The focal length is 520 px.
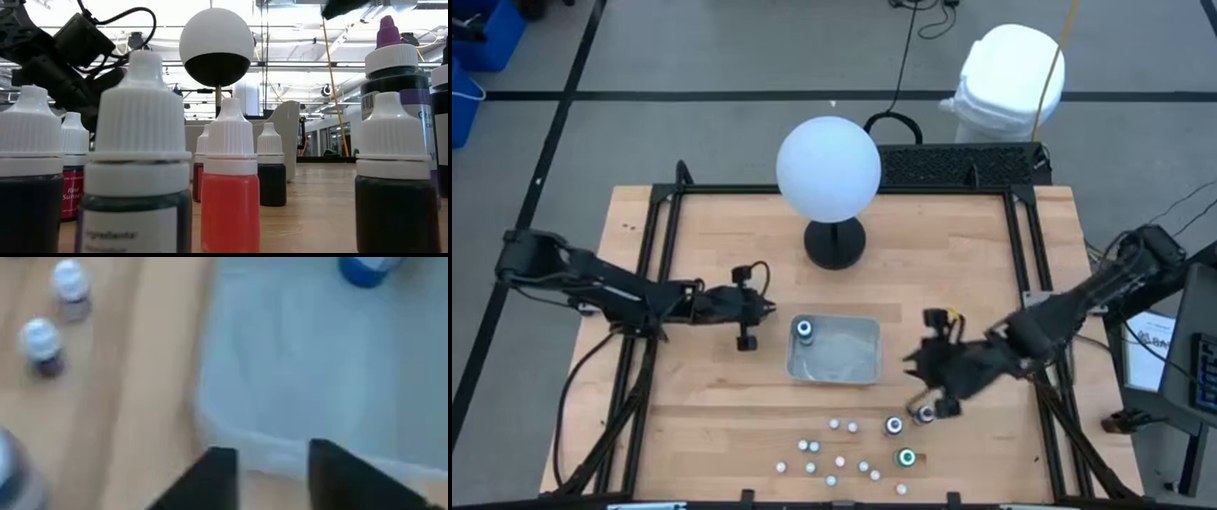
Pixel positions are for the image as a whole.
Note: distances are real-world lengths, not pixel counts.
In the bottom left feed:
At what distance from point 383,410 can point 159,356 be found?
0.142 meters

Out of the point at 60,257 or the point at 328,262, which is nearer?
the point at 60,257

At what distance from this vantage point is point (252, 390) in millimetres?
313

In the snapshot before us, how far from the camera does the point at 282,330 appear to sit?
331mm

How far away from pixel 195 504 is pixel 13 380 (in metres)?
0.248

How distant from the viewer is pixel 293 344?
12.96 inches

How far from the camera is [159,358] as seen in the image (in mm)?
313

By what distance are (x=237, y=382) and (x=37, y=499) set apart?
13.0 cm

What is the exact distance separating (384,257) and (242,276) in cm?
9.1

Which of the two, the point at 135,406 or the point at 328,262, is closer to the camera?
the point at 135,406

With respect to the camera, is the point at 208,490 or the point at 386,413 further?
the point at 386,413

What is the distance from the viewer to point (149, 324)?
1.051ft

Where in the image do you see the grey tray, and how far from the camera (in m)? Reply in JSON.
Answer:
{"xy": [349, 384], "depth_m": 0.325}

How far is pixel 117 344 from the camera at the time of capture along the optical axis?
1.025 feet

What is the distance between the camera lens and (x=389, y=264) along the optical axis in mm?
327

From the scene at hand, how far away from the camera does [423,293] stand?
1.039 feet

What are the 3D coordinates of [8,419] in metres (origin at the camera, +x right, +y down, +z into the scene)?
(-0.119, 0.020, 0.286)

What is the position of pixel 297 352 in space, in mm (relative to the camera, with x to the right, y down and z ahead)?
(46, -20, 327)
